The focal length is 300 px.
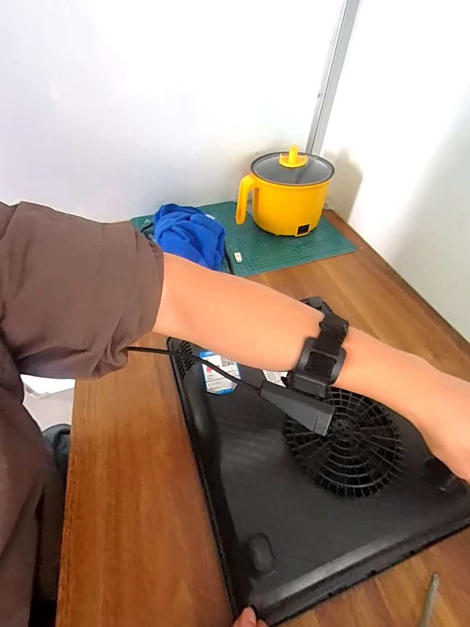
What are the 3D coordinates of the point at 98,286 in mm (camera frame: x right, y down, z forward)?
(-103, -20, 226)

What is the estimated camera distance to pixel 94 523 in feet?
1.03

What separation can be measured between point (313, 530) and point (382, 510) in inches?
2.78

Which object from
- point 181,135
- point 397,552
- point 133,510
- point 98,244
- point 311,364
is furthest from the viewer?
point 181,135

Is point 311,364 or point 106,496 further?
point 106,496

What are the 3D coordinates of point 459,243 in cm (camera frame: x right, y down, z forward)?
(64.7, -20.3, 86.8)

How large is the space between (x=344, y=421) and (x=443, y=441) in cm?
10.5

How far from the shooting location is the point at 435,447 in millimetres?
254

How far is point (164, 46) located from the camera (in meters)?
0.50

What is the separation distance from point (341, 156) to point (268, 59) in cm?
44.6

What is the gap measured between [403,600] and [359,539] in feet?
0.23

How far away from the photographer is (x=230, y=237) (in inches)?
26.78

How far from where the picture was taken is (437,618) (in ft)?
0.88

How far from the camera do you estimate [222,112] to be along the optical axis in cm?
49.4

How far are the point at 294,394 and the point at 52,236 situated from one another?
0.23m

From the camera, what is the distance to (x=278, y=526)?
285mm

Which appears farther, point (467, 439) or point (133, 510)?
point (133, 510)

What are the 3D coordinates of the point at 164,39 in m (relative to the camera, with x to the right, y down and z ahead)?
(-0.116, -0.450, 0.494)

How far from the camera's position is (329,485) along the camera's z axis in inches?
11.85

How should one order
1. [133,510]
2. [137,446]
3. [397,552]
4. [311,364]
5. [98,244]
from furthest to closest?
1. [137,446]
2. [133,510]
3. [397,552]
4. [311,364]
5. [98,244]

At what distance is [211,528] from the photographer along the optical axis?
0.31 metres

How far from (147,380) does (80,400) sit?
0.297 ft

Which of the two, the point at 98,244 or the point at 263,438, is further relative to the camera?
the point at 263,438
